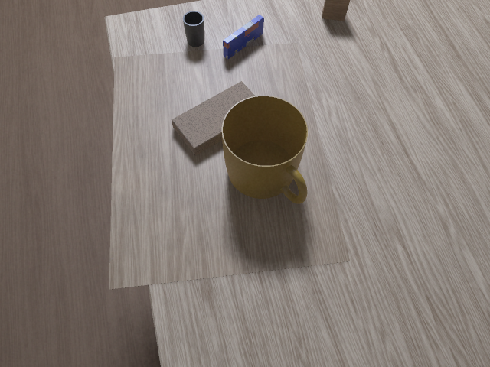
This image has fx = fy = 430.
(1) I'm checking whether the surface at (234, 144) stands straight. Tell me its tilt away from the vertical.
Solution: Approximately 6 degrees
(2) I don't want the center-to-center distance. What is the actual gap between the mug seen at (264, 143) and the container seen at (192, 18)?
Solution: Approximately 19.0 centimeters
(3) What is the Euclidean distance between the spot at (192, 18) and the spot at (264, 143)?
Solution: Approximately 23.7 centimeters
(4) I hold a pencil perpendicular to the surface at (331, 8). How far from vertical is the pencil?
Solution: Approximately 90 degrees
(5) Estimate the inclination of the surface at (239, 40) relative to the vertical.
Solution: Approximately 1 degree
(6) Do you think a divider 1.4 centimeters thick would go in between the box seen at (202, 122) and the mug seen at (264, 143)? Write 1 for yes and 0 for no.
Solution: 1
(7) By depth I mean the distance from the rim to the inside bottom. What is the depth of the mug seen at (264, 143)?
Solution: Approximately 8.9 centimeters
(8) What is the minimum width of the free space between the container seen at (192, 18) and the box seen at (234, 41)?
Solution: Approximately 4.0 centimeters
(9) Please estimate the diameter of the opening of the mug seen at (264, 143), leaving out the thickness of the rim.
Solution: Approximately 9.6 centimeters
